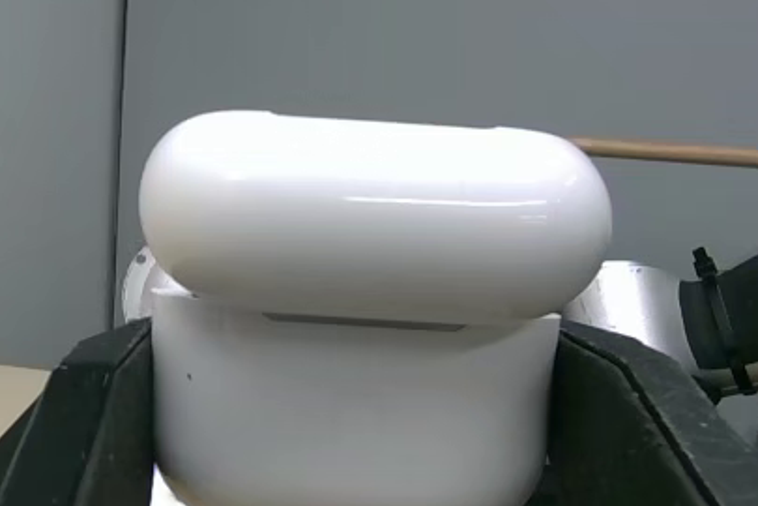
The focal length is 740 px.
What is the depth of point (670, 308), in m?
0.31
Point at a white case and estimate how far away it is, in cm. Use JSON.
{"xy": [371, 336], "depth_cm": 8.6}
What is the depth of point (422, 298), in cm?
7.8
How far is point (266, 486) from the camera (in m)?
0.09
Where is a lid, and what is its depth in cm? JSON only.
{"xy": [375, 212], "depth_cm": 7.4}
